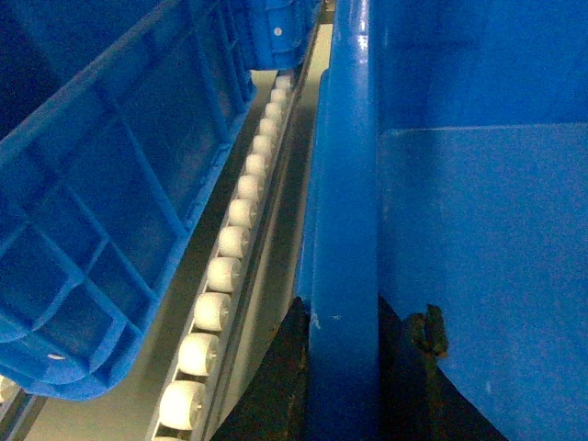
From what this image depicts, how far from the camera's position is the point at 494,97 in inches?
10.55

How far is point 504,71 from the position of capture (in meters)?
0.25

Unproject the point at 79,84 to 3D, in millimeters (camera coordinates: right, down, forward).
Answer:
(-119, -78, 199)

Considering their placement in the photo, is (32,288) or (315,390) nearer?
(315,390)

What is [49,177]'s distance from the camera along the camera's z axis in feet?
0.60

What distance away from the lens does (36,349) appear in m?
0.20

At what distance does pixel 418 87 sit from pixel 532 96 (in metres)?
0.08

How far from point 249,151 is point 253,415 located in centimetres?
40.0

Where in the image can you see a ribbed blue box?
(111, 184)

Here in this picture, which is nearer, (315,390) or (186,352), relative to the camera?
(315,390)

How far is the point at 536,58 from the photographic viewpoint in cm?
24.0

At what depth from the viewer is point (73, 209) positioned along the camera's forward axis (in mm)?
194

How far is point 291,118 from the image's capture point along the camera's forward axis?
0.51m

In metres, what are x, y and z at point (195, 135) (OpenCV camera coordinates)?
(-0.097, -0.085, 0.337)

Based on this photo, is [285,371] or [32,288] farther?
[32,288]

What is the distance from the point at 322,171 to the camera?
3.99 inches

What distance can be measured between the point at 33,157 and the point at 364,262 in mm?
172

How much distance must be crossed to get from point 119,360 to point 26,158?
13.7 centimetres
